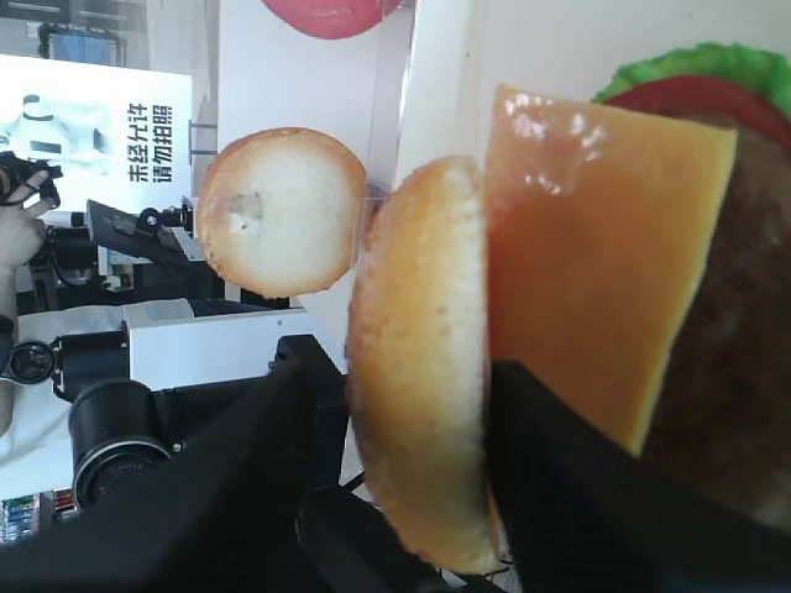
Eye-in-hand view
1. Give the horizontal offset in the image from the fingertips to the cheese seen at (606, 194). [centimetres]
From here, 4.6 cm to the right.
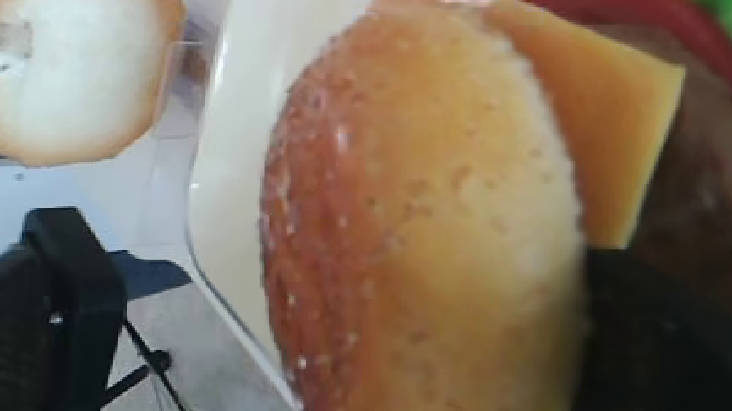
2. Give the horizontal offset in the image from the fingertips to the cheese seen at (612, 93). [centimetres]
From here, 4.5 cm to the right.
